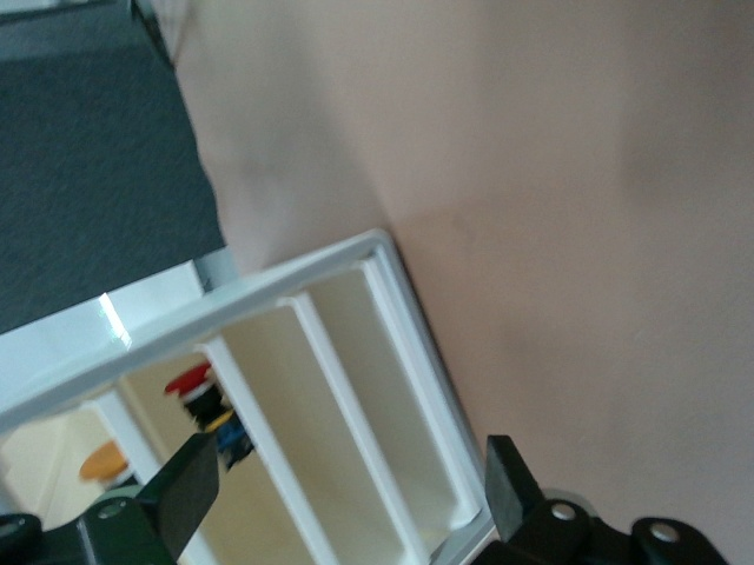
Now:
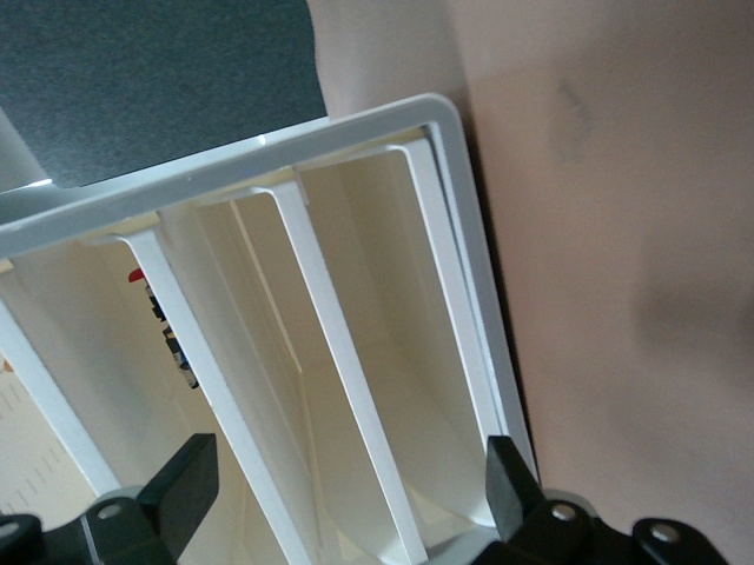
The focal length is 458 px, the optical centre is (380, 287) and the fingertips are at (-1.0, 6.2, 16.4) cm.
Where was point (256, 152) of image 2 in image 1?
[284, 277]
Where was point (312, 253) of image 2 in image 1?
[322, 337]
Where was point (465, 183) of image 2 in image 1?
[402, 278]
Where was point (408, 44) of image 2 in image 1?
[338, 202]
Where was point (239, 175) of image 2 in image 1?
[271, 293]
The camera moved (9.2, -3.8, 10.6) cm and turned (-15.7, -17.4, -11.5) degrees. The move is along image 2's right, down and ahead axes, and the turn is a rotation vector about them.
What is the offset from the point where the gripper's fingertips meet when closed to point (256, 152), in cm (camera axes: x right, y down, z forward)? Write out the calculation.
In image 1: (284, 277)
Lens distortion: small
With the camera's turn undone = (284, 277) rotated by (15.7, 17.4, 11.5) degrees = (440, 143)
Shift in x = 440 - 256 = 184 px
Pixels from centre = 440 - 380 = 60 px
Depth = (focal length · move right - pixels from centre · move ahead) / shift = (458 · 9.2 - 60 · 10.6) / 184 = (4213.6 - 636) / 184 = 3577.6 / 184 = 19.4 cm
Right of the camera = (x - centre x) · depth / focal length = (256 - 380) · 19.4 / 458 = -5.3 cm
Down from the camera = (y - centre y) · depth / focal length = (152 - 287) · 19.4 / 458 = -5.7 cm
From the fingertips = (right, down, depth) - fingertips = (-5.3, -5.7, 19.4) - (-1.0, 6.2, 16.4) = (-4.3, -11.9, 3.0) cm
If I closed now, would that point be between the fingertips? no
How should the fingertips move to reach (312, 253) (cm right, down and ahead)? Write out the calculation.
In image 1: (322, 337)
Lens distortion: small
With the camera's turn undone = (322, 337) rotated by (15.7, 17.4, 11.5) degrees = (466, 212)
Shift in x = 466 - 312 = 154 px
Pixels from centre = 466 - 380 = 86 px
Depth = (focal length · move right - pixels from centre · move ahead) / shift = (458 · 9.2 - 86 · 10.6) / 154 = (4213.6 - 911.6) / 154 = 3302 / 154 = 21.4 cm
Right of the camera = (x - centre x) · depth / focal length = (312 - 380) · 21.4 / 458 = -3.2 cm
Down from the camera = (y - centre y) · depth / focal length = (253 - 287) · 21.4 / 458 = -1.6 cm
From the fingertips = (right, down, depth) - fingertips = (-3.2, -1.6, 21.4) - (-1.0, 6.2, 16.4) = (-2.2, -7.8, 5.0) cm
If I closed now, would that point be between the fingertips? no
